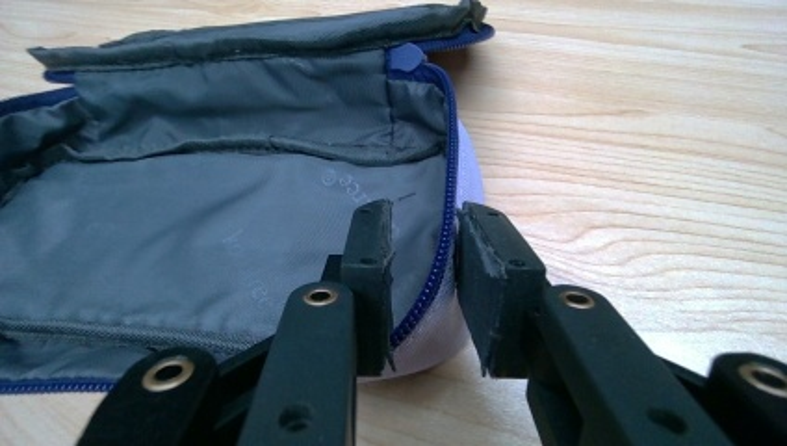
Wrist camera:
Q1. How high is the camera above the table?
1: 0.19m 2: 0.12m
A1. 2

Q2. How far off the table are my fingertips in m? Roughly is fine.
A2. 0.03m

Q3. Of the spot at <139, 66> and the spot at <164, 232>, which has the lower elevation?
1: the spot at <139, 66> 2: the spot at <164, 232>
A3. 2

